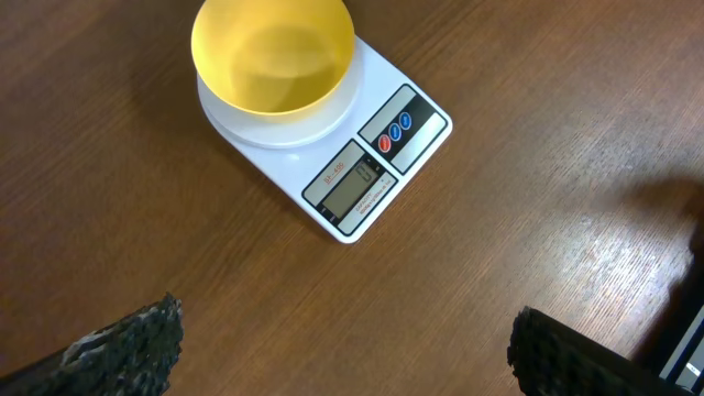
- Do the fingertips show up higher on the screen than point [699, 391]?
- Yes.
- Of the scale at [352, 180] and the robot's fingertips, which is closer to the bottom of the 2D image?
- The robot's fingertips.
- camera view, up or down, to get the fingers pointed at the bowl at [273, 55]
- Up.
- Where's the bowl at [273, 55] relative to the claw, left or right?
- Left.
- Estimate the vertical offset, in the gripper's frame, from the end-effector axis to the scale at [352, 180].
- Down: 50mm.
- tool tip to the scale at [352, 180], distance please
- 220mm.
